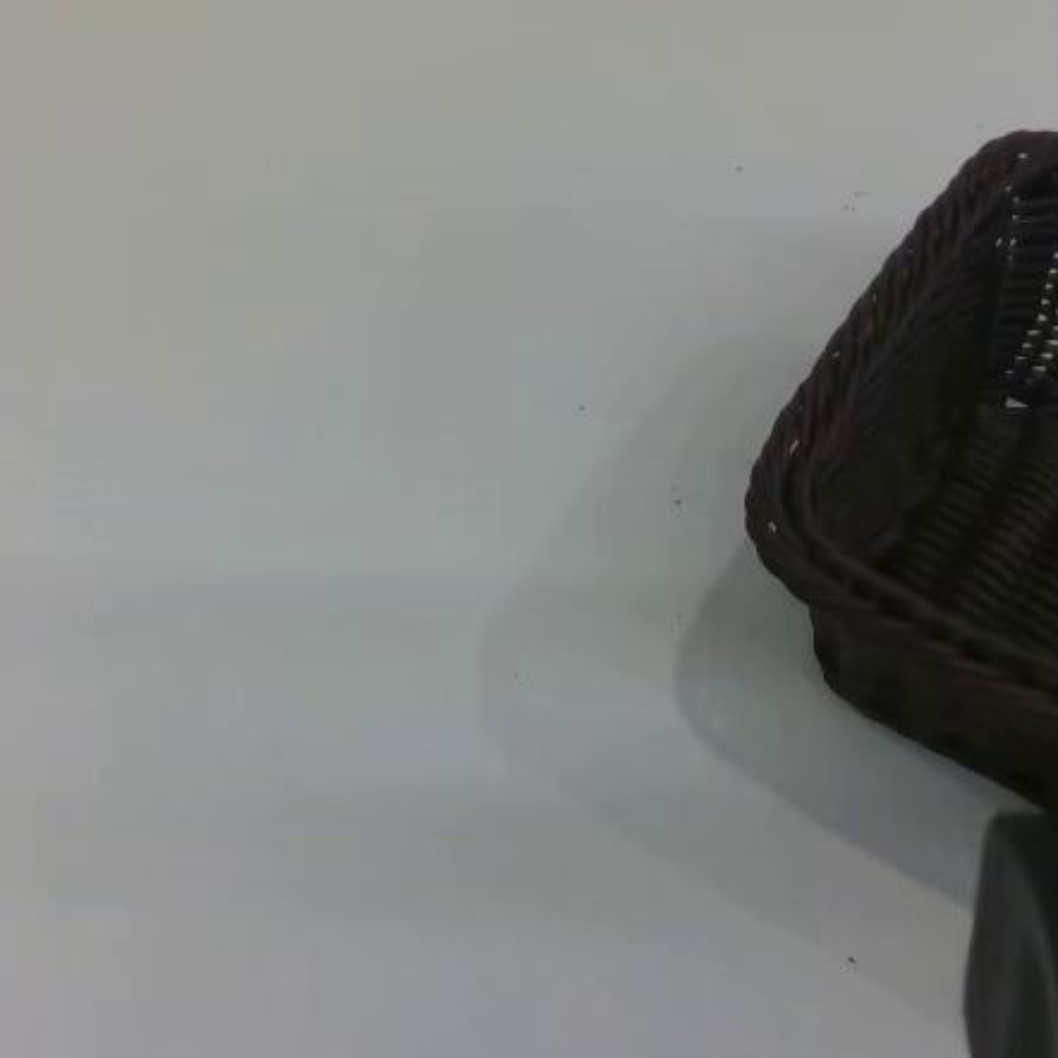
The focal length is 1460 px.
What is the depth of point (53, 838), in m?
0.437
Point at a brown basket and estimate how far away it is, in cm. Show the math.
Location: (1018, 484)
Endpoints: (1013, 135), (1013, 786)
Size in pixels = 786 - 135 = 651 px
Real size: about 21.2 cm
Depth = focal length * real size / size in pixels = 1460 * 21.2 / 651 = 47.5 cm
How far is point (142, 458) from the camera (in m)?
0.513
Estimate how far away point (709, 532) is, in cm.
50.2
